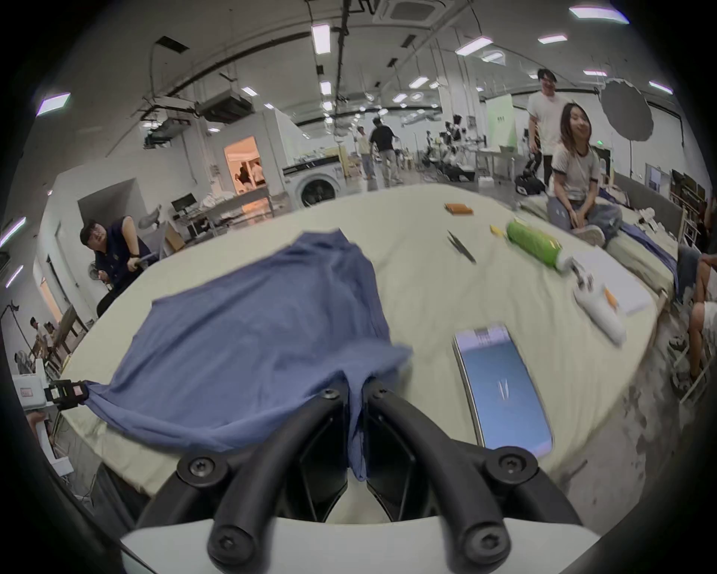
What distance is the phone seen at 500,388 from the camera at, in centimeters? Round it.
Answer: ~16 centimetres.
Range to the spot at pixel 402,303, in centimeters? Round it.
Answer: ~31 centimetres.
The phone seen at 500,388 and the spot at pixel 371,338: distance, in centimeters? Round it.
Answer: ~16 centimetres.
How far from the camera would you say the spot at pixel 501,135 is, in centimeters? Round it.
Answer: ~332 centimetres.
